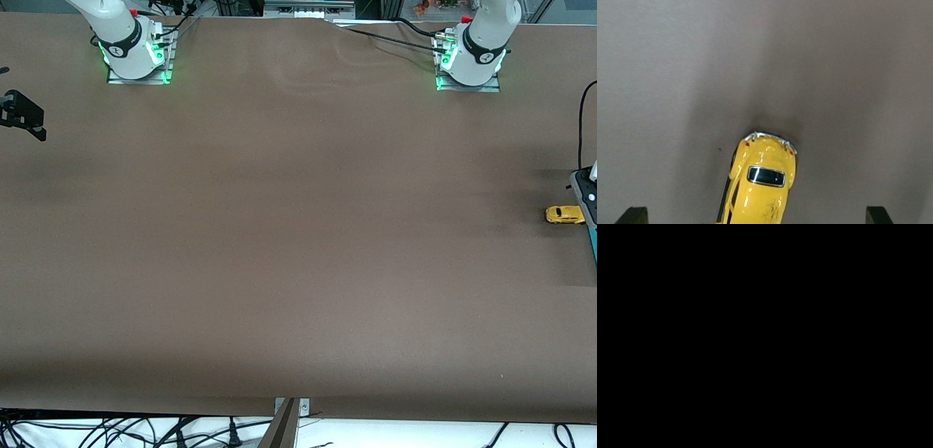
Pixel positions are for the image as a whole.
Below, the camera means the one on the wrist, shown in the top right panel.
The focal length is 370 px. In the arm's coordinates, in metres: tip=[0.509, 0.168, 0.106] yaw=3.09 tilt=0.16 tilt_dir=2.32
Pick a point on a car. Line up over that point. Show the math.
Car: at (754, 206)
Where the gripper would land: (751, 136)
Gap right in the picture ≈ 0.000 m
Gap up in the picture ≈ -0.042 m
Picture right, in the arm's axes = (cos(yaw), sin(yaw)) = (cos(3.09), sin(3.09)) = (-0.999, 0.052)
Picture up, in the arm's axes = (-sin(yaw), cos(yaw)) = (-0.052, -0.999)
Move = gap right · picture right + gap up · picture up = 0.000 · (-0.999, 0.052) + (-0.042) · (-0.052, -0.999) = (0.002, 0.042) m
New position = tip + move = (0.509, 0.168) + (0.002, 0.042) = (0.511, 0.210) m
Length of the move = √(0.002² + 0.042²) = 0.042 m
Lined up already (within 0.02 m)? 0.042 ≥ 0.02, so no
